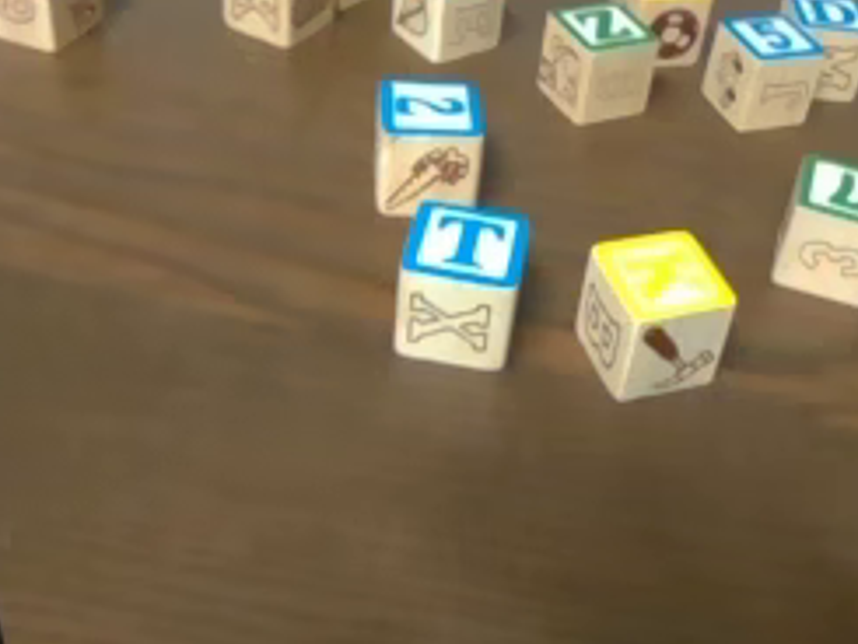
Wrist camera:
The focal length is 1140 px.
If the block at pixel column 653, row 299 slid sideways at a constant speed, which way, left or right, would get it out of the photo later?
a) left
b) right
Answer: a) left
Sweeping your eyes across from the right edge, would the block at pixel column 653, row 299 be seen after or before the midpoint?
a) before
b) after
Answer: a) before
